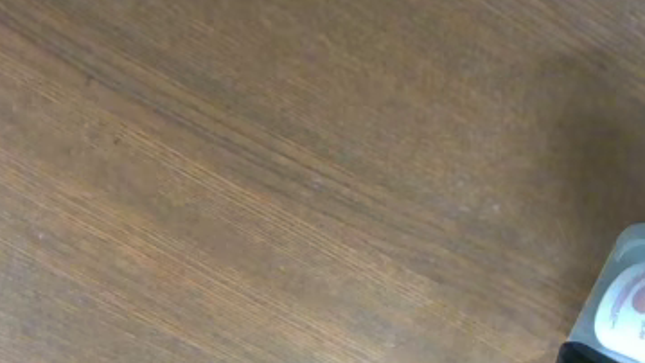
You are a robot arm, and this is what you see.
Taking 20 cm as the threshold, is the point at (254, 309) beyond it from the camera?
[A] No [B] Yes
[B] Yes

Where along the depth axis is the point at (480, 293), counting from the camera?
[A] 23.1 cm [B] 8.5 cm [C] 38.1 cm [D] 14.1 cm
[C] 38.1 cm

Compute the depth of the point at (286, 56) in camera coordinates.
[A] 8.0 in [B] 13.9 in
[B] 13.9 in

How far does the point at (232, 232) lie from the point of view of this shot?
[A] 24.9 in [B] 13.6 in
[B] 13.6 in

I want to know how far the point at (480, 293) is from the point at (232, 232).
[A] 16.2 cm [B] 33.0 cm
[A] 16.2 cm

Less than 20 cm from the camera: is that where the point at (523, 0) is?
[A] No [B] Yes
[A] No

